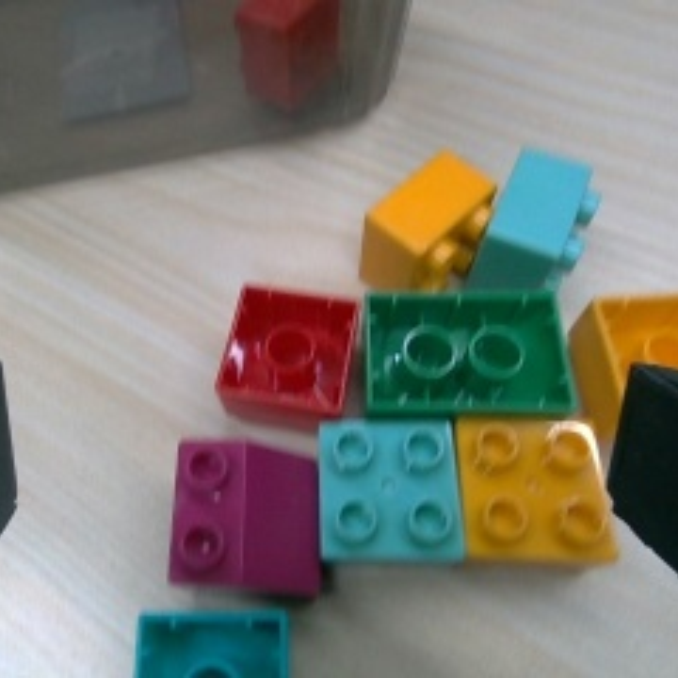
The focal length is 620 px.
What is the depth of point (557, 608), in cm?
14.4
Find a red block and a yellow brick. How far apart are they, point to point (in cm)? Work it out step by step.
Red block: at (289, 29), depth ≈ 17.4 cm
Yellow brick: at (427, 221), depth ≈ 15.9 cm
Offset across the image ≈ 6.7 cm
Depth offset = 17.4 − 15.9 = 1.5 cm
Total distance = √(offset across the image² + depth offset²) = √(6.7² + 1.5²) = 6.9 cm
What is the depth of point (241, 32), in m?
0.172
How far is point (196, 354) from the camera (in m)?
0.184
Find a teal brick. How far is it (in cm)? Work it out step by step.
Pixel: (385, 459)
Edge pixels: (392, 422), (392, 560)
Span in the image = 560 − 422 = 138 px
Real span ≈ 3.1 cm
Distance from the camera = focal length × real span / span in the image = 620 × 3.1 / 138 = 13.9 cm
